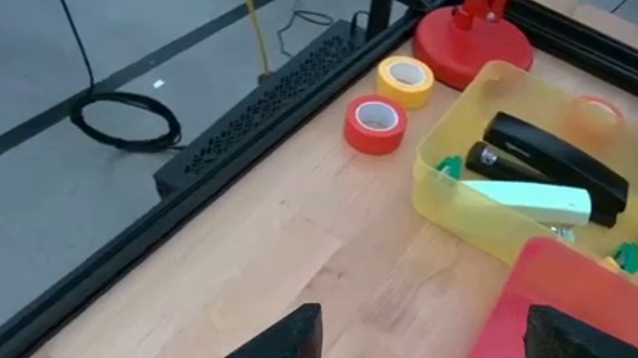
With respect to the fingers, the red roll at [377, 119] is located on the left.
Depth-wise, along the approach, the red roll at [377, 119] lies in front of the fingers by 40.0 centimeters.
